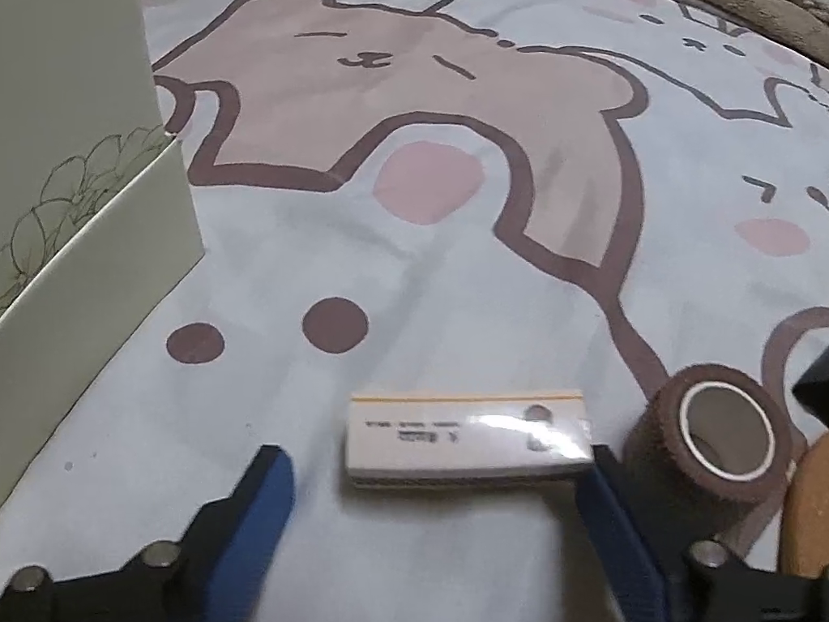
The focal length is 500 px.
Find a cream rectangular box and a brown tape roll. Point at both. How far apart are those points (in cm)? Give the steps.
Cream rectangular box: at (401, 441), depth ≈ 11.1 cm
Brown tape roll: at (711, 437), depth ≈ 10.6 cm
Difference across the image ≈ 7.5 cm
Depth difference = 11.1 - 10.6 = 0.5 cm
Distance = √(difference across the image² + depth difference²) = √(7.5² + 0.5²) = 7.5 cm
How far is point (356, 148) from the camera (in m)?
0.209
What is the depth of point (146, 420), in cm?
12.1
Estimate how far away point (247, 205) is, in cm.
18.0
